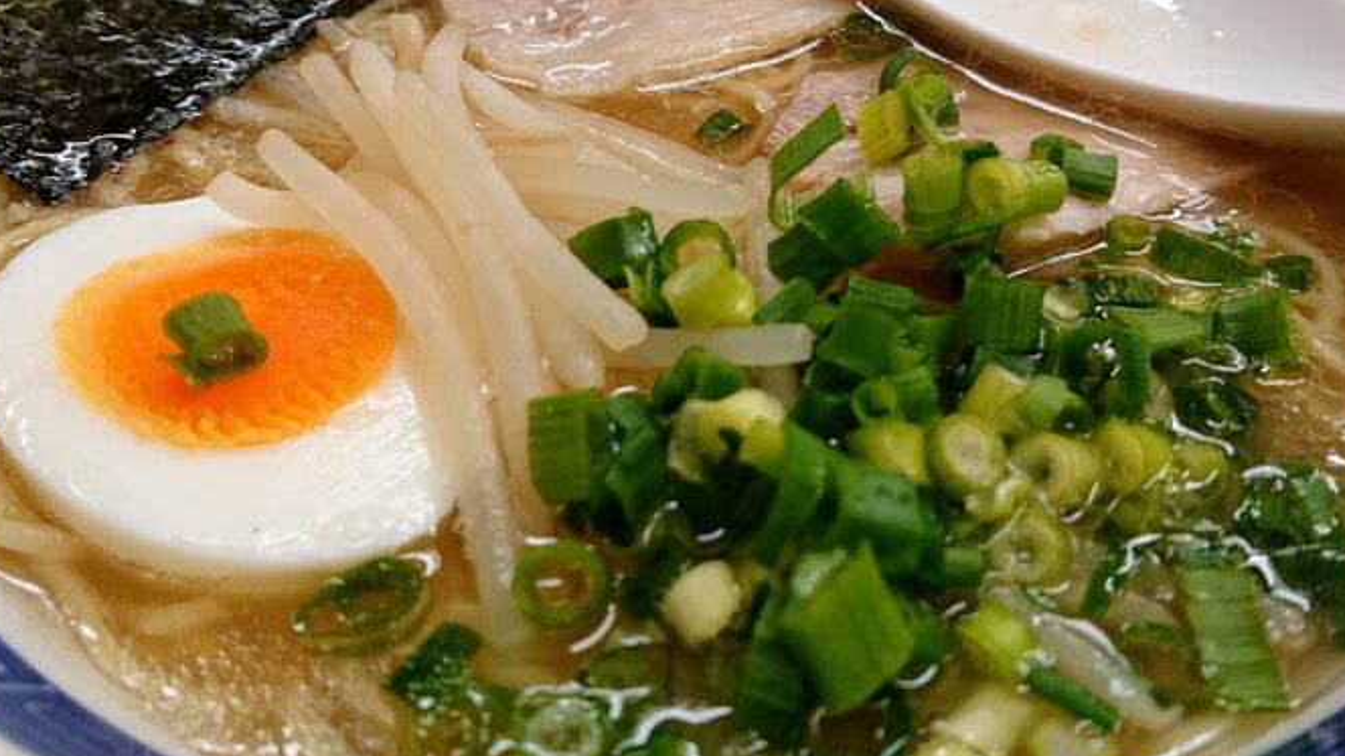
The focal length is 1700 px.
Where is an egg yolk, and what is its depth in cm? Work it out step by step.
Position in the image: (272, 298)
Endpoints: (61, 355), (391, 319)
Apparent size = sqrt((391 - 61)**2 + (355 - 319)**2) = 332 px
True size ~ 3.4 cm
Depth = focal length * true size / apparent size = 1700 * 3.4 / 332 = 17.4 cm
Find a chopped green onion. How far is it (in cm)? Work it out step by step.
Position in the image: (845, 625)
Endpoints: (829, 554), (861, 702)
Apparent size = sqrt((861 - 829)**2 + (702 - 554)**2) = 151 px
True size ~ 1.3 cm
Depth = focal length * true size / apparent size = 1700 * 1.3 / 151 = 14.6 cm
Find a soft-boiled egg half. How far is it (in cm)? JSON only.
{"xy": [211, 440], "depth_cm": 16.7}
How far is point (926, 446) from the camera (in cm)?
15.4
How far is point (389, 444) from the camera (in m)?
0.169
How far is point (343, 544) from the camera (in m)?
0.163
